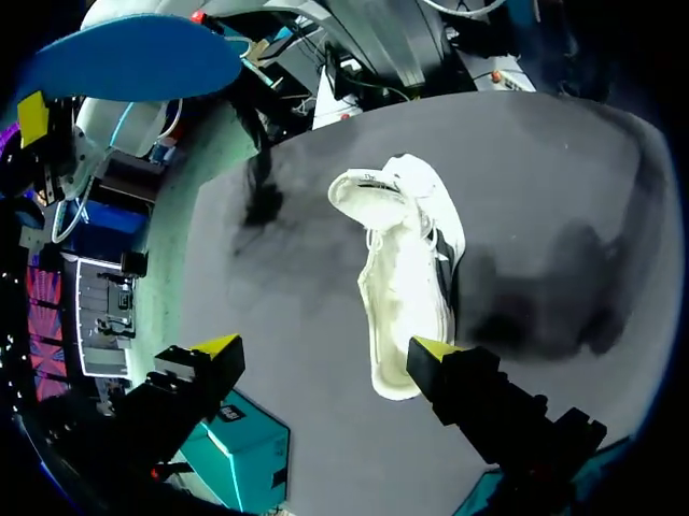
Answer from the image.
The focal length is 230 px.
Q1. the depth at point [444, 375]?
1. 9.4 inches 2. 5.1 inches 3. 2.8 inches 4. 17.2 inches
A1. 3. 2.8 inches

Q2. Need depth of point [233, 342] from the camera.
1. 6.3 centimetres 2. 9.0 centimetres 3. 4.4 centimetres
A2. 2. 9.0 centimetres

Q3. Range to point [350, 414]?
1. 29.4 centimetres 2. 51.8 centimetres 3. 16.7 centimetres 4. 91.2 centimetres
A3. 1. 29.4 centimetres

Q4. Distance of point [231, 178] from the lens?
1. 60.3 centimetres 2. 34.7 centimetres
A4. 1. 60.3 centimetres

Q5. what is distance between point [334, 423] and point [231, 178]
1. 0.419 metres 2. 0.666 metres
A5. 2. 0.666 metres

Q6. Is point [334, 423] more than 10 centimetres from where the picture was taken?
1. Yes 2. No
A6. 1. Yes

